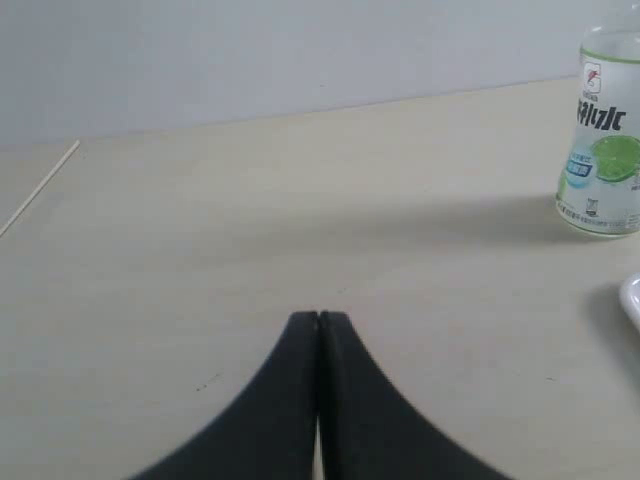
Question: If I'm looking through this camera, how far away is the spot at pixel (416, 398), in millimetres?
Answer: about 295mm

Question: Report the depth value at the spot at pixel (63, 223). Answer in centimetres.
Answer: about 52.2cm

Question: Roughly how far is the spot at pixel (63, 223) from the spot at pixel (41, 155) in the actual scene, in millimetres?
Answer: about 212mm

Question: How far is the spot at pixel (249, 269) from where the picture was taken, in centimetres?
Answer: about 41.6cm

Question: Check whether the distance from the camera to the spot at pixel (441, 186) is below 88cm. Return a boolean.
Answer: true

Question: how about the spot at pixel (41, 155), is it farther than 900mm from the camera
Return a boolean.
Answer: false

